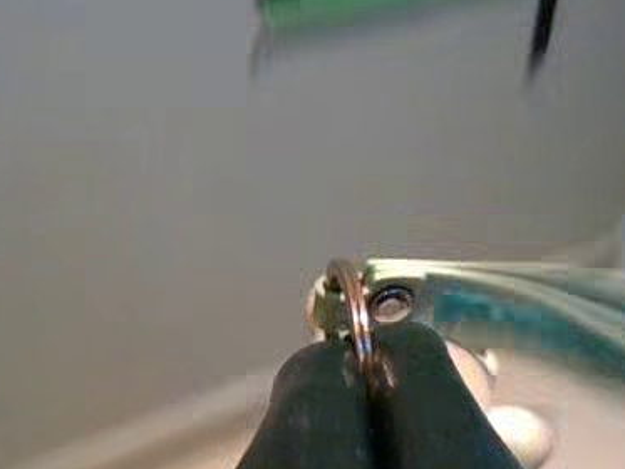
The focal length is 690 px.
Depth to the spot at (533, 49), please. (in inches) 29.6
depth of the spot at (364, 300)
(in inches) 3.8
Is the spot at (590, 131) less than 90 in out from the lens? yes
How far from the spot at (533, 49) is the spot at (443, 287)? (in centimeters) 71.0
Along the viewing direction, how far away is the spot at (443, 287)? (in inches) 4.3
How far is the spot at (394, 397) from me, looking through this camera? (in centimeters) 7.5
